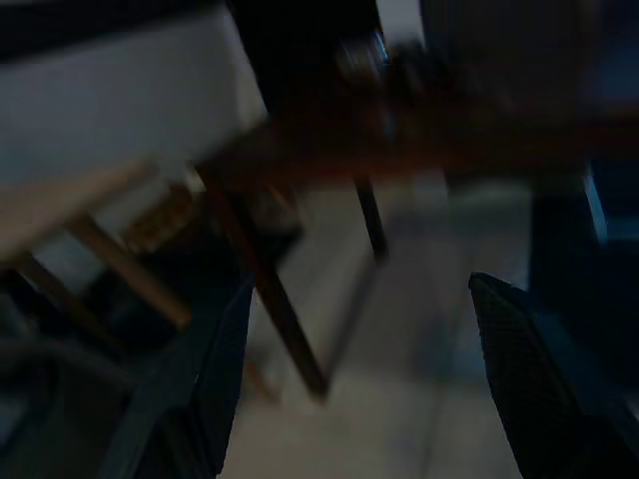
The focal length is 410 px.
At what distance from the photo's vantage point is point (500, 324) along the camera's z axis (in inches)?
3.65

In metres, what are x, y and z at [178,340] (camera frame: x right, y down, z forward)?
(-0.027, 0.020, 0.077)

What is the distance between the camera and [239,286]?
3.80 inches

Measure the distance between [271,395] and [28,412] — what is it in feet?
1.783

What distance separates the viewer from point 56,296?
1.051 meters

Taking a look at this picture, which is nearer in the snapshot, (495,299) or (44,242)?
(495,299)

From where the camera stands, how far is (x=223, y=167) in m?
0.746

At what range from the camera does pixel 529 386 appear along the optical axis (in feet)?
0.259

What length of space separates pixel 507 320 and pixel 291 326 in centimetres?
86.6

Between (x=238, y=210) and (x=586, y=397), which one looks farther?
(x=238, y=210)

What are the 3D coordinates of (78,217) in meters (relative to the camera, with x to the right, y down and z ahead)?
(-0.411, -0.029, 0.687)

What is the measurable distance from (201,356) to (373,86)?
2.925 ft

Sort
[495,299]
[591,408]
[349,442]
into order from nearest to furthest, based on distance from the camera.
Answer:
[591,408] < [495,299] < [349,442]

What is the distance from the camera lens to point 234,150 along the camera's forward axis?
31.64 inches

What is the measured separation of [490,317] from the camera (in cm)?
9.8

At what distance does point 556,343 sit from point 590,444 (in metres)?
0.017

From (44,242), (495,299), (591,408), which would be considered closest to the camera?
(591,408)

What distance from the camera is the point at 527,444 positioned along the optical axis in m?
0.079

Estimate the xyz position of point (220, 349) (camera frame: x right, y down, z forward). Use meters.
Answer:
(-0.019, 0.023, 0.079)

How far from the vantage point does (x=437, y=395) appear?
37.09 inches

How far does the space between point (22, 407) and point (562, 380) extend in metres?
0.986

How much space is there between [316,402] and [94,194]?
724 millimetres

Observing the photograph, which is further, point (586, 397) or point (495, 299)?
point (495, 299)
